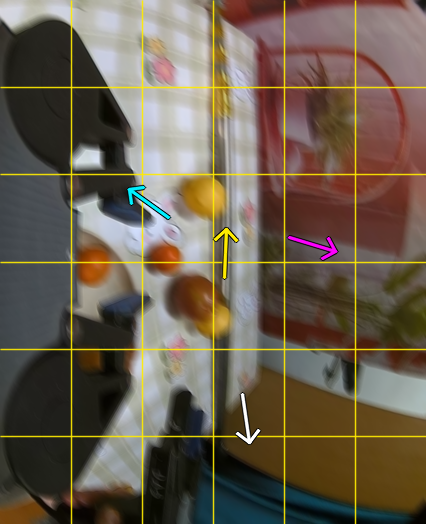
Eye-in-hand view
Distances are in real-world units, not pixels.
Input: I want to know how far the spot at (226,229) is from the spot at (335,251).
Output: Roughly 378 mm.
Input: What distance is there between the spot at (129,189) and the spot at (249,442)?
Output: Roughly 737 mm.
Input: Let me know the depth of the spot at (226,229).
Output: Roughly 368 mm.
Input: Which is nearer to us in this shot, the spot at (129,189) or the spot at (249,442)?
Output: The spot at (129,189).
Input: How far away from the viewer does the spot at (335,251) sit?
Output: Roughly 579 mm.
